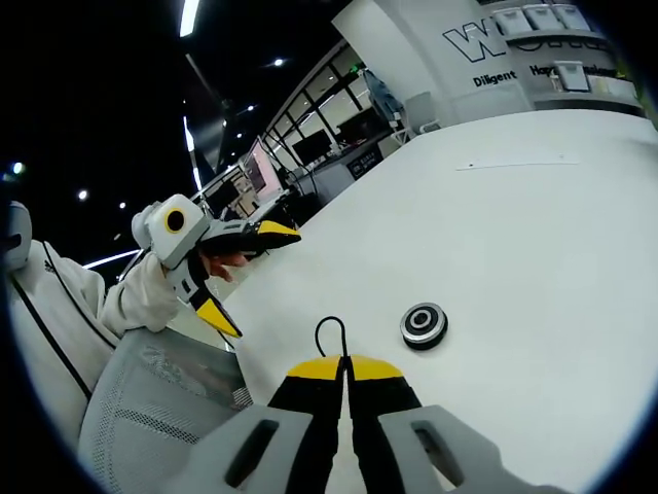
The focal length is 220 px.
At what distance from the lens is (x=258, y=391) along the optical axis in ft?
0.739

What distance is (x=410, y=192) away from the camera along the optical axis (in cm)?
44.9

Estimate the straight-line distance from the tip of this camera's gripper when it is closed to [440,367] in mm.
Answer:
87

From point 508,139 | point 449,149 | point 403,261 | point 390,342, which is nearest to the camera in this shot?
point 390,342

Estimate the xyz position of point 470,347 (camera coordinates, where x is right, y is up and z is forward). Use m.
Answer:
(0.108, -0.078, 0.144)

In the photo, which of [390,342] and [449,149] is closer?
[390,342]

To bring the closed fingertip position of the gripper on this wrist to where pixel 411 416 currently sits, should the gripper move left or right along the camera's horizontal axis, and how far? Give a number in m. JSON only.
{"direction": "right", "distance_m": 0.017}

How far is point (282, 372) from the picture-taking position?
23.8 centimetres

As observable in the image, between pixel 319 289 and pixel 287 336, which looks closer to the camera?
pixel 287 336

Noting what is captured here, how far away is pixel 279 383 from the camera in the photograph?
22.4 centimetres

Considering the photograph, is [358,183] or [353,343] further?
[358,183]

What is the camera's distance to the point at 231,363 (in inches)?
11.95

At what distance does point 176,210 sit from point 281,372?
0.752 feet

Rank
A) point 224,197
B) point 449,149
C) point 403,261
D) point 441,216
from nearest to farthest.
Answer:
point 403,261 < point 441,216 < point 449,149 < point 224,197

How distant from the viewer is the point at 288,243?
9.14 inches

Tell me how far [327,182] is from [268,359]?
2.321 meters

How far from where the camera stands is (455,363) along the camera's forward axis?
0.141m

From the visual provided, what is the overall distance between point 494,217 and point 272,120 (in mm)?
5342

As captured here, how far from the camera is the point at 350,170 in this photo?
2.130 meters

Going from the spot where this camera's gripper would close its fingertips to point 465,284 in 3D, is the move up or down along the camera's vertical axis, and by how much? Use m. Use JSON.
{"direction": "up", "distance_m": 0.029}

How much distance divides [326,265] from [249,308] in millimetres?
203

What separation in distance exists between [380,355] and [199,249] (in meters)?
0.242

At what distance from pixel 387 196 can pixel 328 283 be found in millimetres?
280

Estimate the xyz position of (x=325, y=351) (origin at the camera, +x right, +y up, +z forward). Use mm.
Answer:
(-16, -114, 233)

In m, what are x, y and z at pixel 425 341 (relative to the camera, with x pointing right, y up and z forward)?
(0.071, -0.074, 0.161)

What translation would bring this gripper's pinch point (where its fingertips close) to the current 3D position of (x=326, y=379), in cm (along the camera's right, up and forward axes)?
(-0.9, 1.1, -4.9)

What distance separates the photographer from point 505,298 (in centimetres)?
15.4
